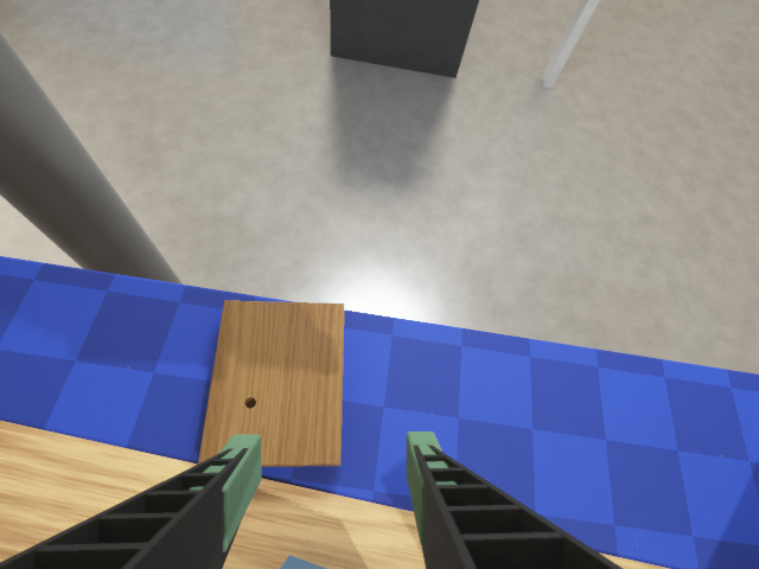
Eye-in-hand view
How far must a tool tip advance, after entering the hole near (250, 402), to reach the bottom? 7 mm
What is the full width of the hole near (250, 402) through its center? 6 mm
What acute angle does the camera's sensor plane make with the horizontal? 27°
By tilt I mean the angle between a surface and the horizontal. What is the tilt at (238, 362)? 0°
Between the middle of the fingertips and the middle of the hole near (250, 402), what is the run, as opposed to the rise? 54 mm
